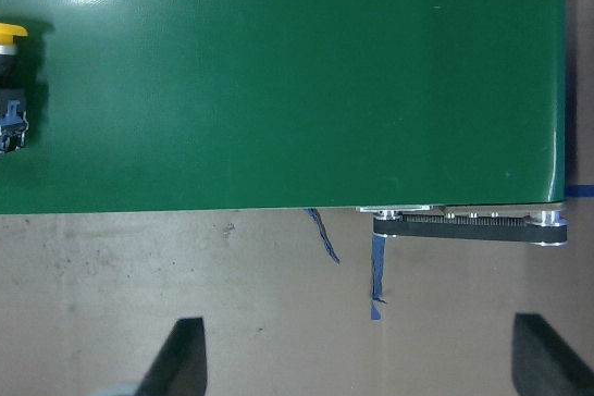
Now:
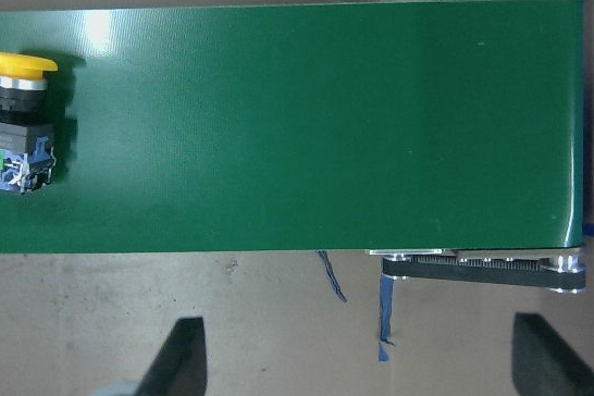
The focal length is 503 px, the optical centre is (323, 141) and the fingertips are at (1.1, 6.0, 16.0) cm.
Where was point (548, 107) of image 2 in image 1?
[532, 68]
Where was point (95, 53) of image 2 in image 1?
[67, 20]
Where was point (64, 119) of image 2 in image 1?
[35, 84]
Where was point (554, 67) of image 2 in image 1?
[537, 28]
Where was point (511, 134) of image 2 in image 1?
[496, 95]
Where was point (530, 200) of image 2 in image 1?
[514, 158]
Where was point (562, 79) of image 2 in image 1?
[546, 40]
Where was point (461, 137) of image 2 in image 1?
[448, 98]
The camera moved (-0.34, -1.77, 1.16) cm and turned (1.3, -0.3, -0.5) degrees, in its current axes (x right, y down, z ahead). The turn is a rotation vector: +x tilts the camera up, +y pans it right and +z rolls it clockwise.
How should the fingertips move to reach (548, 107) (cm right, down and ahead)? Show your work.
In image 1: (532, 68)
Lens distortion: small
Corrected for the turn = (532, 68) rotated by (-1.3, 0.3, 0.5) degrees = (535, 81)
Parallax in y = 81 - 107 = -26 px
Pixels from centre = 81 - 141 = -60 px
Depth = (focal length × move down - pixels from centre × move ahead) / parallax = (503 × (-1.77) - (-60) × 1.16) / (-26) = (-890.31 - (-69.6)) / (-26) = -820.71 / (-26) = 31.6 cm
Right of the camera = (x - centre x) × depth / focal length = (548 - 323) × 31.6 / 503 = 14.1 cm
Down from the camera = (y - centre y) × depth / focal length = (107 - 141) × 31.6 / 503 = -2.1 cm
From the fingertips = (right, down, depth) - fingertips = (14.1, -2.1, 31.6) - (1.1, 6.0, 16.0) = (13.0, -8.1, 15.6) cm
Is that point where the fingertips would close? no
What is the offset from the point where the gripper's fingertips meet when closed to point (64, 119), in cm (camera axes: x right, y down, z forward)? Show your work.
In image 1: (35, 84)
Lens distortion: small
Corrected for the turn = (35, 84) rotated by (-1.3, 0.3, 0.5) degrees = (40, 93)
Parallax in y = 93 - 119 = -26 px
Pixels from centre = 93 - 141 = -48 px
Depth = (focal length × move down - pixels from centre × move ahead) / parallax = (503 × (-1.77) - (-48) × 1.16) / (-26) = (-890.31 - (-55.68)) / (-26) = -834.63 / (-26) = 32.1 cm
Right of the camera = (x - centre x) × depth / focal length = (64 - 323) × 32.1 / 503 = -16.5 cm
Down from the camera = (y - centre y) × depth / focal length = (119 - 141) × 32.1 / 503 = -1.4 cm
From the fingertips = (right, down, depth) - fingertips = (-16.5, -1.4, 32.1) - (1.1, 6.0, 16.0) = (-17.6, -7.4, 16.1) cm
Is that point where the fingertips would close? no
